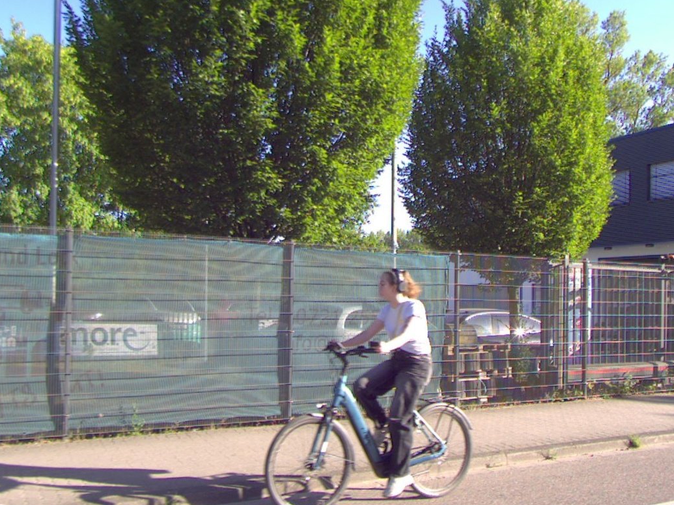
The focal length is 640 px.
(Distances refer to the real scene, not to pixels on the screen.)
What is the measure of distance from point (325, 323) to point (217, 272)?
5.02 feet

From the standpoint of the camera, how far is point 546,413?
840 centimetres

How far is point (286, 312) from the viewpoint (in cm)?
760

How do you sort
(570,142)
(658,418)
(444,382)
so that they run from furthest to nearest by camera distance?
(570,142)
(658,418)
(444,382)

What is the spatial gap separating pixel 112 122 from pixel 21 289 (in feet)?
7.32

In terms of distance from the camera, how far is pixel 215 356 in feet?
23.5

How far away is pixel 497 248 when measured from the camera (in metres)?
9.98

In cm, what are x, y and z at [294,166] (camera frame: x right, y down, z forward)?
(-50, -96, 758)

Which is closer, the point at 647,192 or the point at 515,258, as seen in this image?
the point at 515,258

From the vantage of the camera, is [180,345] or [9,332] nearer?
[9,332]

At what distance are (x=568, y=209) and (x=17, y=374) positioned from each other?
7807 mm

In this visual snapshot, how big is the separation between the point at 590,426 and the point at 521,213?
3442 millimetres

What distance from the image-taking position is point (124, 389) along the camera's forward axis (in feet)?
21.7

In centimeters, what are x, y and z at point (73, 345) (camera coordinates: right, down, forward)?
(-271, 91, 643)

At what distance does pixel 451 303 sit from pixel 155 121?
3.90m

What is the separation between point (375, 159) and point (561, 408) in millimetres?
4123

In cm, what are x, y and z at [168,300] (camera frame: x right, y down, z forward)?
(-186, 51, 693)

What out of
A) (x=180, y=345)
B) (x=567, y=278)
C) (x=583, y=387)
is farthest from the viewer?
(x=567, y=278)

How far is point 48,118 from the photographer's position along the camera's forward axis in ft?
24.0

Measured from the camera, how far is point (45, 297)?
6.33 m

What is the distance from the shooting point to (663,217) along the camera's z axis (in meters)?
25.6

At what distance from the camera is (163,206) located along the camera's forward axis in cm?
815

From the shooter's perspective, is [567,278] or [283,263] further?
[567,278]
